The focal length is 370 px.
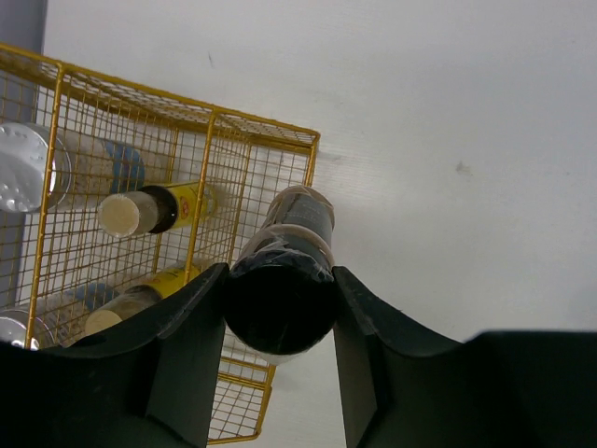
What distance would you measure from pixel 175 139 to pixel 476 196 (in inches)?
13.01

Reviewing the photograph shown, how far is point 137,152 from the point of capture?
0.324m

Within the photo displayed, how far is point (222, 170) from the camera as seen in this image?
1.318 ft

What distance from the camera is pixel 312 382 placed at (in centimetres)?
41.7

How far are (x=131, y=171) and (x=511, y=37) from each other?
397 millimetres

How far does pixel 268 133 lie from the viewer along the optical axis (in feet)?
1.186

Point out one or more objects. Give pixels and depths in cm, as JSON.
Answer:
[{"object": "small dark black-capped jar", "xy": [284, 252], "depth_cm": 13.0}]

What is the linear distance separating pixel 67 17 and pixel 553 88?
531mm

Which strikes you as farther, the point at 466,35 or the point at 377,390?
the point at 466,35

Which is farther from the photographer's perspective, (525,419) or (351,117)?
(351,117)

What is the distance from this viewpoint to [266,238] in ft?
0.482

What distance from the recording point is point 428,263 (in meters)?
0.395

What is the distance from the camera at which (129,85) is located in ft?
0.721

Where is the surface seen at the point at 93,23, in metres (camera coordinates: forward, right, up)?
(0.403, -0.225, 0.230)

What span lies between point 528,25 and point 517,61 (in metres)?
0.036

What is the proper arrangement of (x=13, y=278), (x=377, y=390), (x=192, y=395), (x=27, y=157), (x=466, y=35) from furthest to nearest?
(x=13, y=278) → (x=466, y=35) → (x=27, y=157) → (x=192, y=395) → (x=377, y=390)

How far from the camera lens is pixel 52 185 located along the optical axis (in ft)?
0.722

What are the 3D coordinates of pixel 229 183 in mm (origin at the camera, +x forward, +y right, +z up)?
(403, -71, 51)
